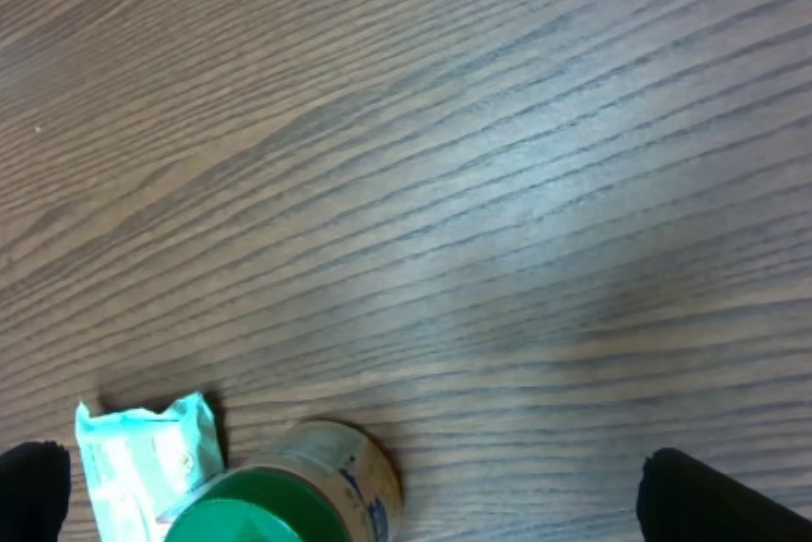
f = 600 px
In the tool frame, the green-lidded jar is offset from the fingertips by 2.1 centimeters to the left, 8.4 centimeters down and 6.2 centimeters forward.
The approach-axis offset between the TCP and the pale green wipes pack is 13.8 centimeters.
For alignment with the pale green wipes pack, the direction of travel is left.
